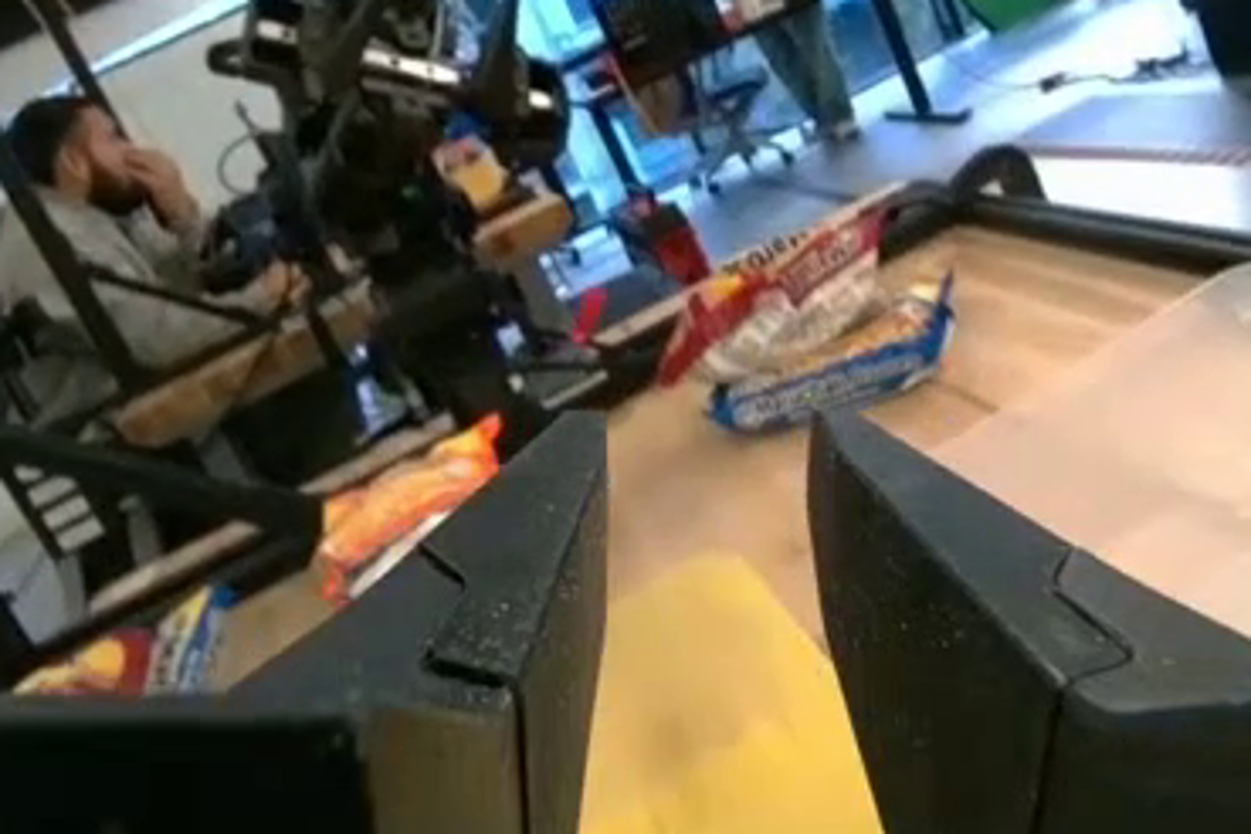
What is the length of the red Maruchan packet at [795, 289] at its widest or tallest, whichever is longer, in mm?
Estimated 126 mm.
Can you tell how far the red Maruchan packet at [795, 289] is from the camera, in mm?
Looks like 607 mm.
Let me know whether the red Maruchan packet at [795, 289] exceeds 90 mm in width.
No
